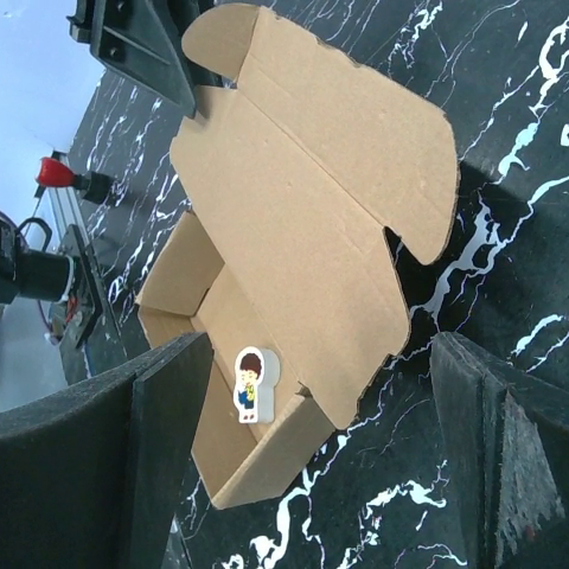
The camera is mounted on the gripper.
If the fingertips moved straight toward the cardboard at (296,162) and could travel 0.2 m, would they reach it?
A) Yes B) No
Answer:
A
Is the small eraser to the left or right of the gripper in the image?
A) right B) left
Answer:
B
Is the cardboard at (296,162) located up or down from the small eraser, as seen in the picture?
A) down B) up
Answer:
B
